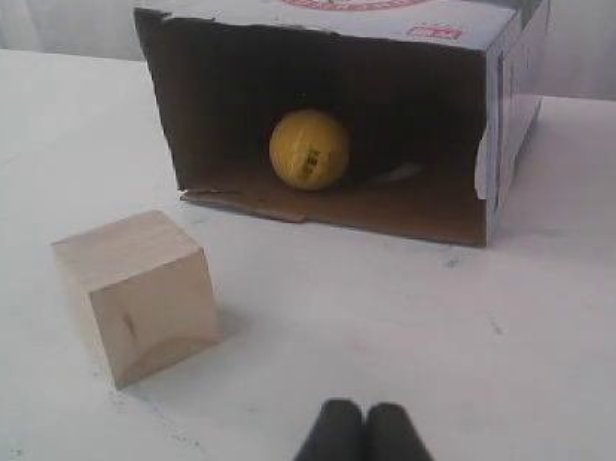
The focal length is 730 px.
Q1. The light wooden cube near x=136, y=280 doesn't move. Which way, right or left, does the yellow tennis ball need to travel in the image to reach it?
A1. Left

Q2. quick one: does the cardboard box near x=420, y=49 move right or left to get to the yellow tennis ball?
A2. Left

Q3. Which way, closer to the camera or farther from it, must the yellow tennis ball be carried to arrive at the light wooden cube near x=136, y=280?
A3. Closer

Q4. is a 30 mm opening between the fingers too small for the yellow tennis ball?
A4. Yes

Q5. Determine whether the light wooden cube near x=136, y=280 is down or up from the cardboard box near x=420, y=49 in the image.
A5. Down

